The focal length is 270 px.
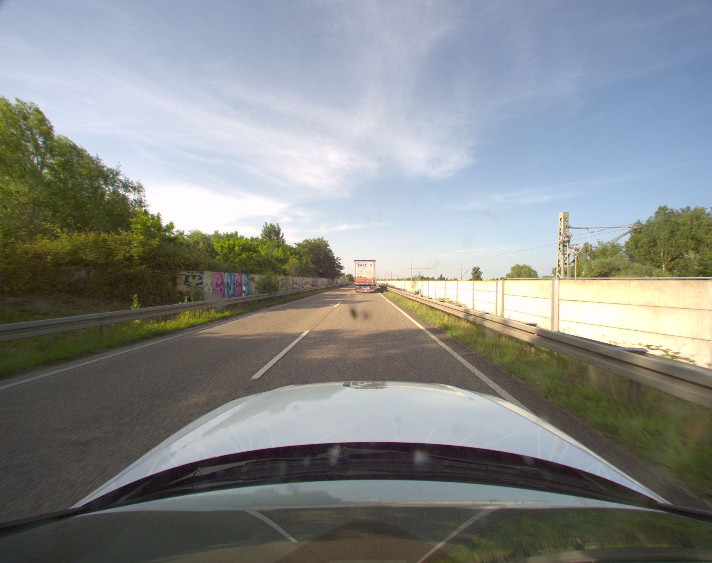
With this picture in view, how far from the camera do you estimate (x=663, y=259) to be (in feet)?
156

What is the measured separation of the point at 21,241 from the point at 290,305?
11.4m

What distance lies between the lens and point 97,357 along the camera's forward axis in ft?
18.3

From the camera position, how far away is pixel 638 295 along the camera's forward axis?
418 inches

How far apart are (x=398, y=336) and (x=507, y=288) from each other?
1399 cm

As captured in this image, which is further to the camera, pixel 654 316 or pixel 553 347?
pixel 654 316

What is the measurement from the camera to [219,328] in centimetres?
887

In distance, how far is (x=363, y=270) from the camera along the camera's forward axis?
3203 cm

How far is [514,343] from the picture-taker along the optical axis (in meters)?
5.61

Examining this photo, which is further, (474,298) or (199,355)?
(474,298)

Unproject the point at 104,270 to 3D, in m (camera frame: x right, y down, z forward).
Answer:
(-11.10, -0.41, 11.52)

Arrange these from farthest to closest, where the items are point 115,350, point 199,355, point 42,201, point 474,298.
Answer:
point 474,298 > point 42,201 > point 115,350 > point 199,355

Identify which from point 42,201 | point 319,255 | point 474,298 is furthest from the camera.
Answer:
point 319,255

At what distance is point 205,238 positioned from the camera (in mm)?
31765

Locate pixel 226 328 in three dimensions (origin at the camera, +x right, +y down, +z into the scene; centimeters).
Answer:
(-449, 158, 888)

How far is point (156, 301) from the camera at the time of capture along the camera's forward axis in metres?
12.4

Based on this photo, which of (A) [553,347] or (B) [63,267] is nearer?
(A) [553,347]

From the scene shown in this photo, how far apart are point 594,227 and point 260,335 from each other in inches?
746

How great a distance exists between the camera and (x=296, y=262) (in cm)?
3633

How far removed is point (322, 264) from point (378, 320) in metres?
50.5

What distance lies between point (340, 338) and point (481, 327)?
392cm

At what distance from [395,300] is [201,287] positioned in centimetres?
1232

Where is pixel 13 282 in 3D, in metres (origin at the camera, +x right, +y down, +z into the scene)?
(-11.99, 0.08, 9.19)
